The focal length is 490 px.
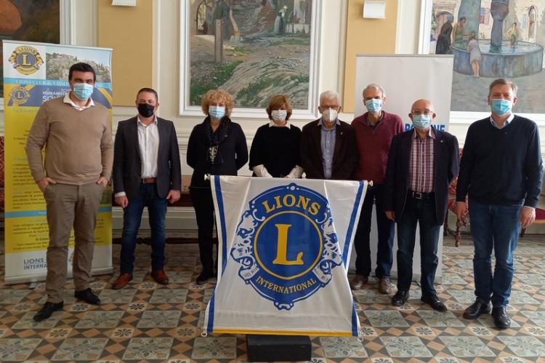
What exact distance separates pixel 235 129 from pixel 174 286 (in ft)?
4.52

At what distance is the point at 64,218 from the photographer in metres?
3.36

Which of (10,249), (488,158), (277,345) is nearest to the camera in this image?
(277,345)

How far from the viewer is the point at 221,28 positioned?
18.2 ft

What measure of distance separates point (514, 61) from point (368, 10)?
1.95 metres

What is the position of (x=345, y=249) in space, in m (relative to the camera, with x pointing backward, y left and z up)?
(-2.82, -0.42, -0.39)

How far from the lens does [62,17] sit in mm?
5391

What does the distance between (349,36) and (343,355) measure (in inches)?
151

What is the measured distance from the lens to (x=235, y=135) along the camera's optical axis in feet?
12.8

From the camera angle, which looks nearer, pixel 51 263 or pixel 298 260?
pixel 298 260

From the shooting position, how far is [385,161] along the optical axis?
12.7 feet

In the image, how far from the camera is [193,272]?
14.5 ft

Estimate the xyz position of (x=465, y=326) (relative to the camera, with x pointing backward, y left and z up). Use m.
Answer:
(-3.36, -1.32, -0.99)

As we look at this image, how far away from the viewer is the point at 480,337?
10.5ft

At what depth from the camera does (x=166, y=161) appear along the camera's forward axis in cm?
390

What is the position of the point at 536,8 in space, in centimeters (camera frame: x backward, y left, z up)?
(-588, -316, 207)

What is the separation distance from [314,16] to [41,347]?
4312 mm

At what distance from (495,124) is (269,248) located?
5.86 feet

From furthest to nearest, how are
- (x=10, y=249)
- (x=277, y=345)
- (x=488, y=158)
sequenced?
1. (x=10, y=249)
2. (x=488, y=158)
3. (x=277, y=345)

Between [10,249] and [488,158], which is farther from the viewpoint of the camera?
[10,249]

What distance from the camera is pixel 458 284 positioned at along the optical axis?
4.27 metres

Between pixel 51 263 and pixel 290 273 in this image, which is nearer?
pixel 290 273

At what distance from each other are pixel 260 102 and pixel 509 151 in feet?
10.2
